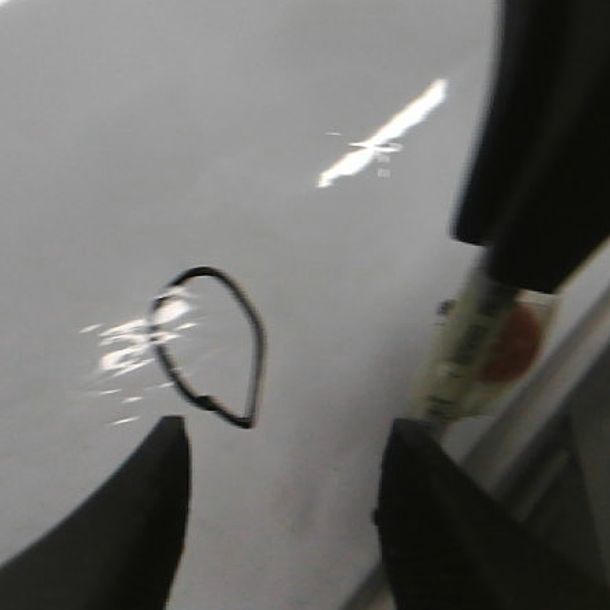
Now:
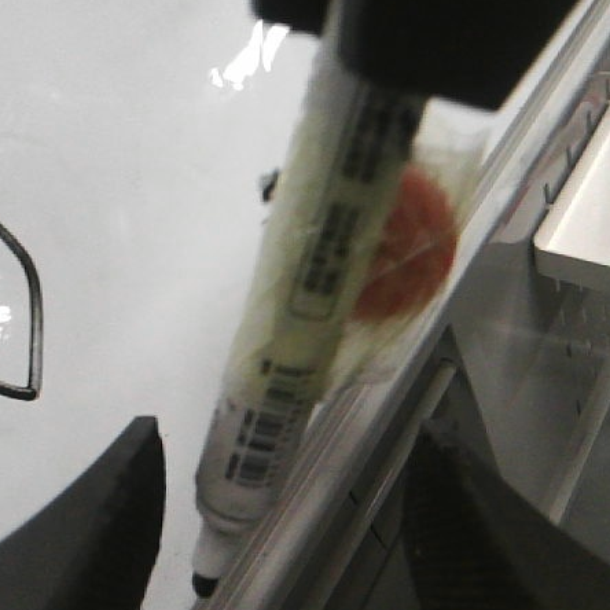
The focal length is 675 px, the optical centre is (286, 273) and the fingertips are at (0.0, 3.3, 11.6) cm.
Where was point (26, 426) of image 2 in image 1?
[243, 447]
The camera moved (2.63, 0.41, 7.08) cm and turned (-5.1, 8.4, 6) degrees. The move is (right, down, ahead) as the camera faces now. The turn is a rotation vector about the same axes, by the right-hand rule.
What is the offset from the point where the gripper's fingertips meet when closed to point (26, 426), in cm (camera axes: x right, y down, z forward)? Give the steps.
Same point in image 1: (243, 447)
Lens distortion: small
Corrected for the turn = (243, 447) rotated by (5.1, -8.4, -6) degrees = (159, 395)
Parallax in x = 159 - 26 = 133 px
Pixels from centre = 159 - 286 = -127 px
Depth = (focal length · move right - pixels from centre · move ahead) / parallax = (675 · 2.63 - (-127) · 7.08) / 133 = (1775.25 - (-899.16)) / 133 = 2674.41 / 133 = 20.1 cm
Right of the camera = (x - centre x) · depth / focal length = (26 - 286) · 20.1 / 675 = -7.7 cm
Down from the camera = (y - centre y) · depth / focal length = (426 - 273) · 20.1 / 675 = 4.6 cm
Offset = (right, down, depth) - fingertips = (-7.7, 4.6, 20.1) - (0.0, 3.3, 11.6) = (-7.7, 1.3, 8.5) cm
If I closed now, would that point be between the fingertips? no
